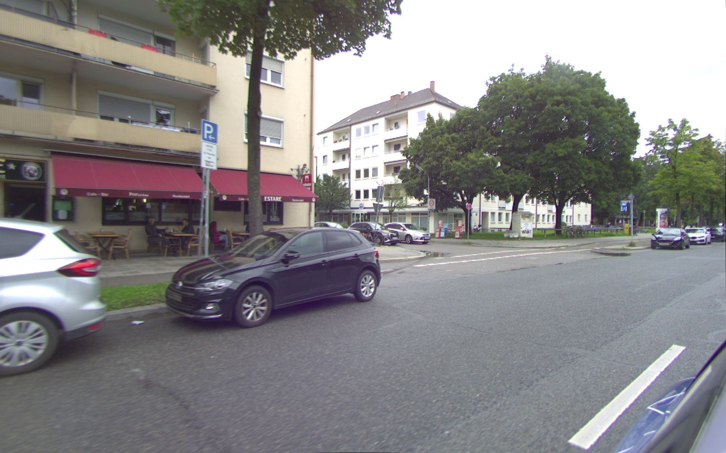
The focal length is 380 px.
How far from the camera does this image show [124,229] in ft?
44.7

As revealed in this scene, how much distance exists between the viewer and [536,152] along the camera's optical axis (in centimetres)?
2998

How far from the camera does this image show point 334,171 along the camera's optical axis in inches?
2341

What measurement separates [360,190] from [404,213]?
8.91 metres

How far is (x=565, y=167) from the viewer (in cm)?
2856

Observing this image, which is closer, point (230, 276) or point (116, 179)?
point (230, 276)

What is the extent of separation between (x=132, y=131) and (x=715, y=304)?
54.6 feet

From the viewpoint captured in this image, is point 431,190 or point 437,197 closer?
point 437,197

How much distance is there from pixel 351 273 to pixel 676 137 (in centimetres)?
4493

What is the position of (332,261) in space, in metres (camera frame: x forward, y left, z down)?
(6.65, 0.45, 0.67)

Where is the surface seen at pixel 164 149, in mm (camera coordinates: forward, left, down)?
(14381, 7419, -2696)

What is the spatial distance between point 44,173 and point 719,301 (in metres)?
18.0

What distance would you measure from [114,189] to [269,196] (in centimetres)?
517

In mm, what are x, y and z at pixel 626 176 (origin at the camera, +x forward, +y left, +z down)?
(31505, -22554, -3702)

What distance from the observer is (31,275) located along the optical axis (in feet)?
12.8

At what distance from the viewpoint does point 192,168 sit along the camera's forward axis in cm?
1471

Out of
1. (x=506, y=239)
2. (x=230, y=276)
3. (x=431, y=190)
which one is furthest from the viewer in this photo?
(x=431, y=190)

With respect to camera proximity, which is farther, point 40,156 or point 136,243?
point 136,243

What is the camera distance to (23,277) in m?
3.86

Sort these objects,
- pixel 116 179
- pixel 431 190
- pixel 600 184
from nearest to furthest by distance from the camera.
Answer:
pixel 116 179, pixel 600 184, pixel 431 190

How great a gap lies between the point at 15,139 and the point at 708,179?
49.9 metres

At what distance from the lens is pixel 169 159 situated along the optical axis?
14.6 m

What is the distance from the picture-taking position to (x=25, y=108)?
1150 cm
